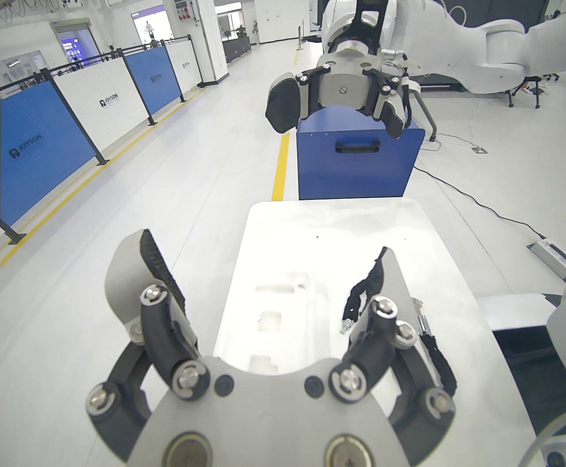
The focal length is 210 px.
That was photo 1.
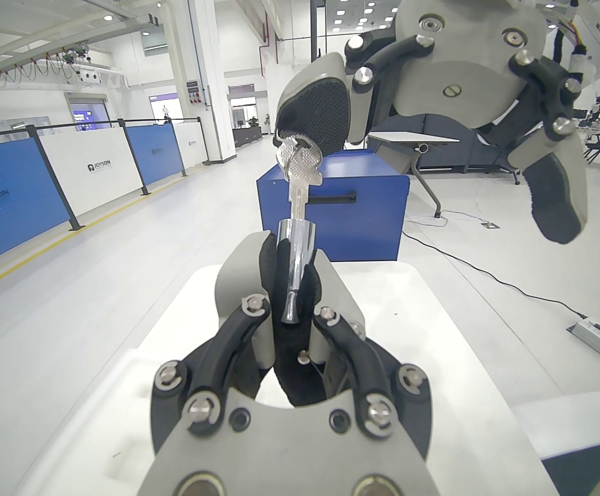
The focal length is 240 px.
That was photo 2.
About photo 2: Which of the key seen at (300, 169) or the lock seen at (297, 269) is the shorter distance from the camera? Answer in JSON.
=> {"answer": "lock"}
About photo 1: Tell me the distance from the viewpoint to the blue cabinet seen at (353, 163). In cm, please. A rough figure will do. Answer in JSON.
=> {"answer_cm": 74}
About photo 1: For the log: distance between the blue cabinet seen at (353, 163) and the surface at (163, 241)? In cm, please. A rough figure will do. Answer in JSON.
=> {"answer_cm": 146}
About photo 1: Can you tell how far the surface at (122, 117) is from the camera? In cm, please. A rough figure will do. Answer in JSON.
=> {"answer_cm": 314}
